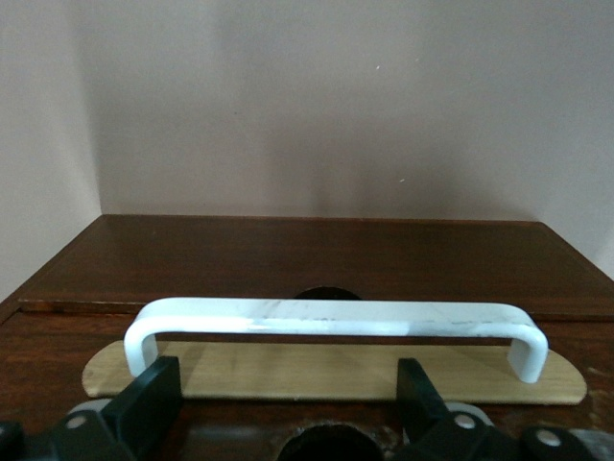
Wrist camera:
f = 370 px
Which is nearer to us in this shot, the point at 248,70 or the point at 145,334?
Answer:
The point at 145,334
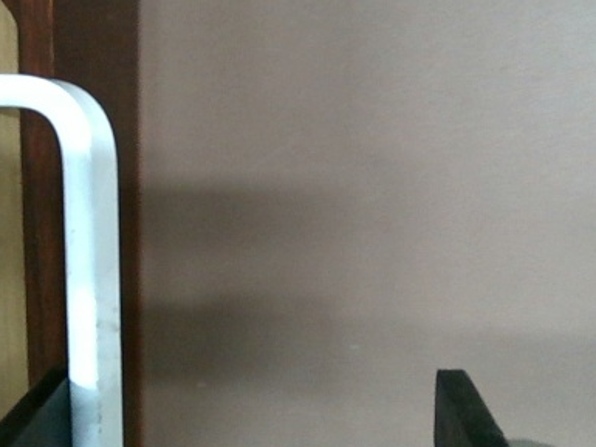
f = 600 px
Which is nearer to us in this shot, the point at 578,62 or the point at 73,152?
Answer:
The point at 73,152
